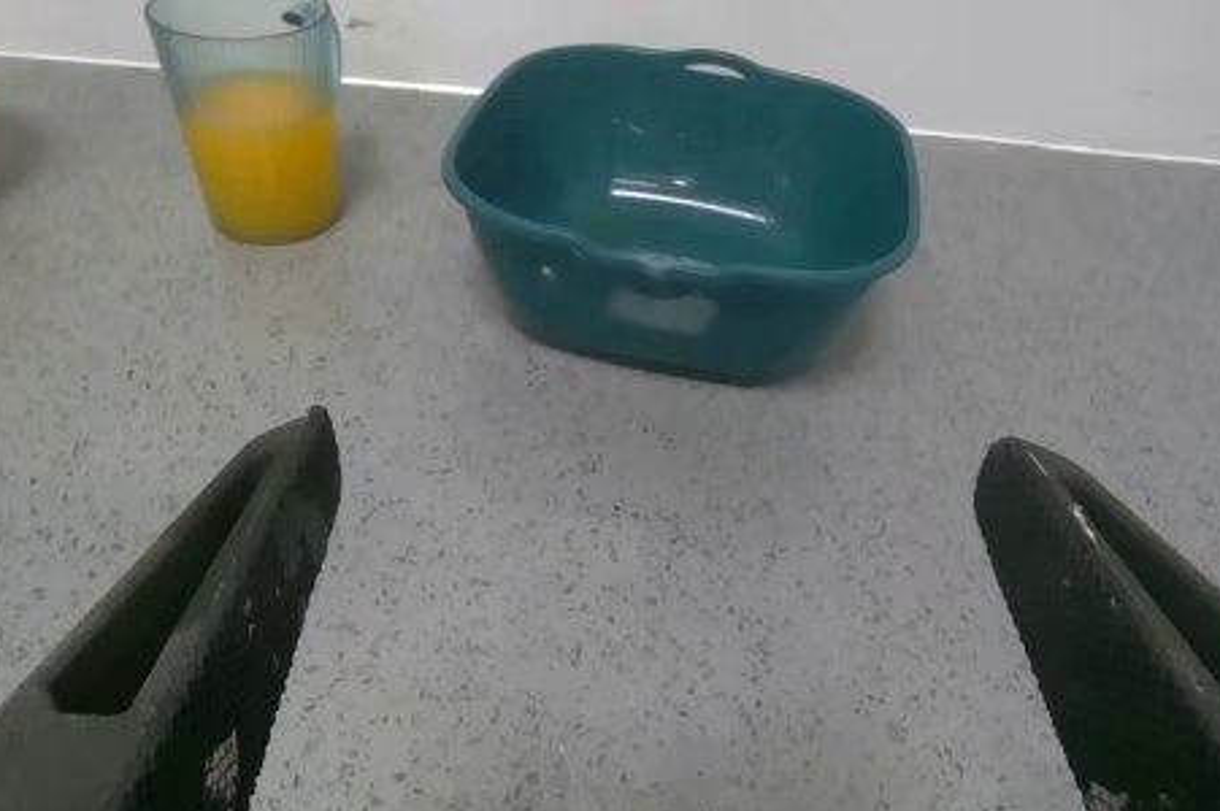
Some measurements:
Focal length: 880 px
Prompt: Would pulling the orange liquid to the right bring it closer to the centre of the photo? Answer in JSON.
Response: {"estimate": "yes"}

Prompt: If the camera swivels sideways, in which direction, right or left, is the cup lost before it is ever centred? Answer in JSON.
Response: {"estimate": "right"}

